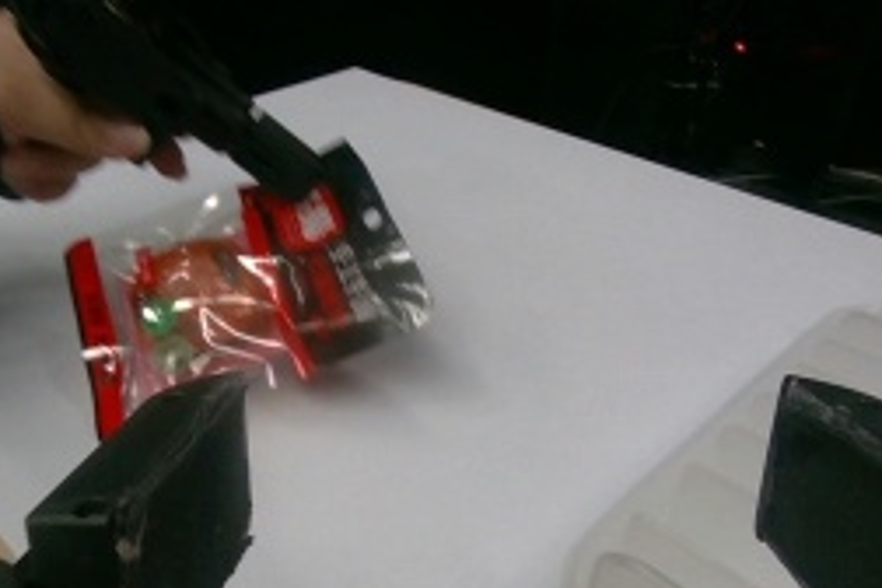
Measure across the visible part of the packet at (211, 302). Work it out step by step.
Real span ~ 15.0 cm
Opposite edges: (86, 349), (401, 232)
Span in pixels = sqrt((401 - 86)**2 + (349 - 232)**2) = 336 px
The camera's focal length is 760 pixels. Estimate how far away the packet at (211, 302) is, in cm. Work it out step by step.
Depth = focal length * real span / span in pixels = 760 * 15.0 / 336 = 33.9 cm
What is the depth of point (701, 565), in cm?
22.0
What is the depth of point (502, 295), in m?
0.43
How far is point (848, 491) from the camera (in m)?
0.08
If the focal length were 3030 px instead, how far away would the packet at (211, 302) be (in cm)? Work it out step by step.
Depth = focal length * real span / span in pixels = 3030 * 15.0 / 336 = 135.3 cm
